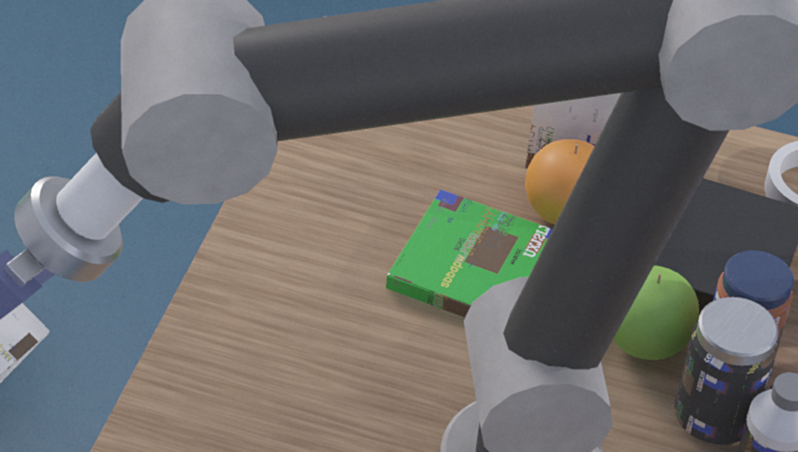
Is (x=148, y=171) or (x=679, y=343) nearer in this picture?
(x=148, y=171)

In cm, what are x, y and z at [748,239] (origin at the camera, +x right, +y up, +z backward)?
(31.7, -1.2, -197.1)

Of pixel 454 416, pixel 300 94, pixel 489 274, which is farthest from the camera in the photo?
pixel 489 274

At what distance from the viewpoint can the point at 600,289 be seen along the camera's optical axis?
158.4 cm

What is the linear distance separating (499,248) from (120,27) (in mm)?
1682

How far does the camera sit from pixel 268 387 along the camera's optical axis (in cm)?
185.1

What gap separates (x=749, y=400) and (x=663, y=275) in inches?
5.52

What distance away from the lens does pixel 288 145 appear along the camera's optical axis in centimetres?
206.3

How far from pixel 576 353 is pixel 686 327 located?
0.839 ft

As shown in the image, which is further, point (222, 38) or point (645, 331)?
point (645, 331)

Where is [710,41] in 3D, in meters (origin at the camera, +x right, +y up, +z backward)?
(0.200, 0.118, -1.397)

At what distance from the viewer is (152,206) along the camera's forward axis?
3.24 meters

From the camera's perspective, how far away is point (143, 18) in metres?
1.47

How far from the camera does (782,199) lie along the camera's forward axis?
2.03 meters

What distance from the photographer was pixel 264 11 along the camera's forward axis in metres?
3.57

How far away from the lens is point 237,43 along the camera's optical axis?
4.748 feet

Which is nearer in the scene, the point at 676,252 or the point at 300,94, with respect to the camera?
the point at 300,94

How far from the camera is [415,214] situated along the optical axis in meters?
2.01

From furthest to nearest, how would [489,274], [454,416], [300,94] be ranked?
[489,274] → [454,416] → [300,94]

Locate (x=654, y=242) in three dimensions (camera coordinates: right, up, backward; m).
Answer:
(0.183, -0.012, -1.557)

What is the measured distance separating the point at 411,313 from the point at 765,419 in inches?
13.53

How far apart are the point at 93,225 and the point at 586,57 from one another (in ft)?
1.20

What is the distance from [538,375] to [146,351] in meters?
0.40
